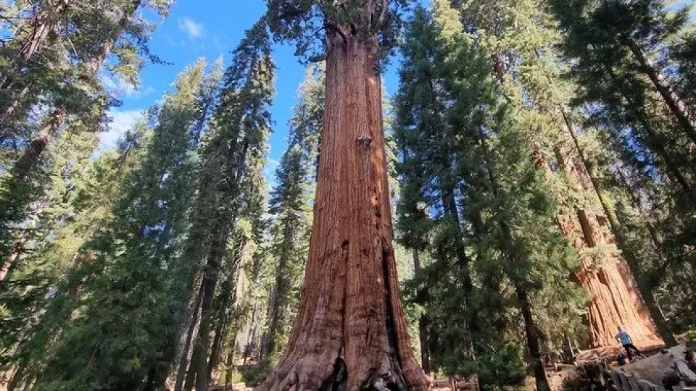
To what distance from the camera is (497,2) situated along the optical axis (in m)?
17.2

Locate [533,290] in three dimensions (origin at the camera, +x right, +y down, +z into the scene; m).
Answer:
(5.01, 2.58, 10.03)

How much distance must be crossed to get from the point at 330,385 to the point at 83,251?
57.2ft

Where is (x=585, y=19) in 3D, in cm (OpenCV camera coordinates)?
(688, -510, 1074)

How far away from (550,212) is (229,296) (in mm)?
16483

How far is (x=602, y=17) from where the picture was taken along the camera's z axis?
10188 millimetres

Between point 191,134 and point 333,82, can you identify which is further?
point 191,134

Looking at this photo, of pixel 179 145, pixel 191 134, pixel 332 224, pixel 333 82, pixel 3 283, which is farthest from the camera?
pixel 191 134

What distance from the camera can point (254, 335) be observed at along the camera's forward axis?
49.5 m

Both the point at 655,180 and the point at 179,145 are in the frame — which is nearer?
the point at 655,180

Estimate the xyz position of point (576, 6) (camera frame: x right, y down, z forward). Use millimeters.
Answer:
(6785, -5602, 10992)

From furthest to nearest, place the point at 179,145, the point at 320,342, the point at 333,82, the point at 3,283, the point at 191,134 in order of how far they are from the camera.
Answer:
the point at 191,134
the point at 179,145
the point at 3,283
the point at 333,82
the point at 320,342

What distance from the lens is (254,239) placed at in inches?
928

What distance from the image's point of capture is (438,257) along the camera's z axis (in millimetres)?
11453

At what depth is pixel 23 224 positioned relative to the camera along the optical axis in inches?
778

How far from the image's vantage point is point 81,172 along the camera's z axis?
21.9 meters

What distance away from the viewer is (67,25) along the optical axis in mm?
11000

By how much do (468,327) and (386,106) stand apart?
58.8ft

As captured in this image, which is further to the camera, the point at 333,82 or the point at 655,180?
the point at 655,180

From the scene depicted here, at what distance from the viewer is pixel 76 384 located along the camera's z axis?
1255 centimetres

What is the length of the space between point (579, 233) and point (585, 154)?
302 centimetres

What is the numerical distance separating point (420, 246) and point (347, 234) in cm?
844

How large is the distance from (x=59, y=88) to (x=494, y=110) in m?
12.9
